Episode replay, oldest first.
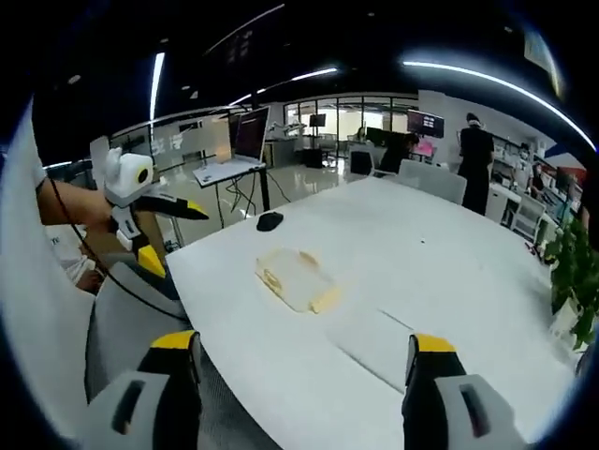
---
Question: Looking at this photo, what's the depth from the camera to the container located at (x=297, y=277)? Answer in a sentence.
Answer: The camera is 0.412 m from the container located at (x=297, y=277).

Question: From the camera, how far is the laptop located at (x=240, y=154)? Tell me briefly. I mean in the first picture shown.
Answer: 0.881 m or so.

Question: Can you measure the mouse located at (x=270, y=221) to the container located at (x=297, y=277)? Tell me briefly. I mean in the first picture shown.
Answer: approx 0.252 m

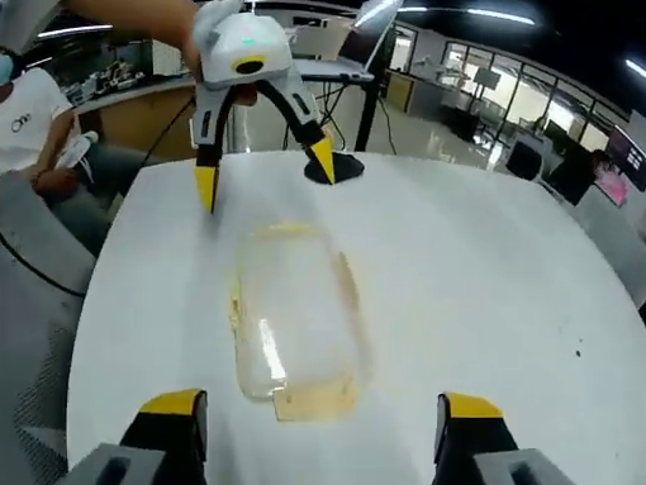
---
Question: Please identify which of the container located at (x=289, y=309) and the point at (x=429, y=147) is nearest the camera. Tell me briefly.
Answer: The container located at (x=289, y=309), I think.

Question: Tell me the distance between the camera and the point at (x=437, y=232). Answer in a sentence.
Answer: I'd say 0.353 m.

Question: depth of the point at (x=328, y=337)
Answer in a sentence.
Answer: The depth is 0.215 m.

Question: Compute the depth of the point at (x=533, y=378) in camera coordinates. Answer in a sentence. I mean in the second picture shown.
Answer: The camera is 0.195 m from the point at (x=533, y=378).

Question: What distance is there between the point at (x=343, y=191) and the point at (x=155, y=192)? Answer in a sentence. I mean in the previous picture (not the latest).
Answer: It's about 0.772 m.

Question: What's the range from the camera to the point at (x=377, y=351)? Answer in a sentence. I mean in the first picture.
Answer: I'd estimate 0.257 m.

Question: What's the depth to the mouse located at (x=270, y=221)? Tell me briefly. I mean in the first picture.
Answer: Looks like 0.605 m.

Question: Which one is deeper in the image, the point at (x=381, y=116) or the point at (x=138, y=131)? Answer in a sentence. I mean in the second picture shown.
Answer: The point at (x=381, y=116) is deeper.

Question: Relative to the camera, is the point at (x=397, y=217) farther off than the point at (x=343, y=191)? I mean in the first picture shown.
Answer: No

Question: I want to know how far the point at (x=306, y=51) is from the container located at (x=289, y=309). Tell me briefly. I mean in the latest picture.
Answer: Around 6.090 m, point to point.

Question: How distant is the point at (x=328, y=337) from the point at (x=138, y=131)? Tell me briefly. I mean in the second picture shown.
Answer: Somewhere around 1.816 m.

